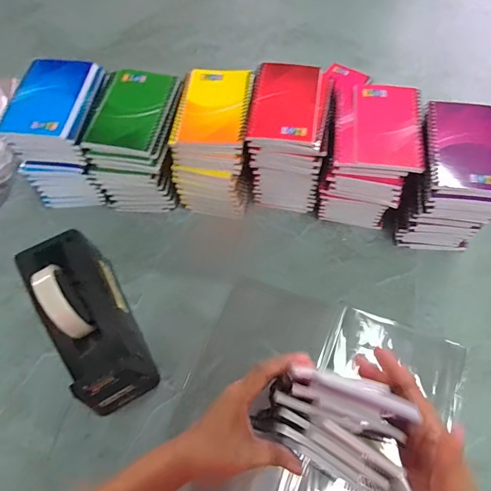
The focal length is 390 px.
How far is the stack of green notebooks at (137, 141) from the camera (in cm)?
54.7
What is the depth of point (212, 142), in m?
0.50
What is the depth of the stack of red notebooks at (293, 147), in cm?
54.2
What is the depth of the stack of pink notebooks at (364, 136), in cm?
53.2
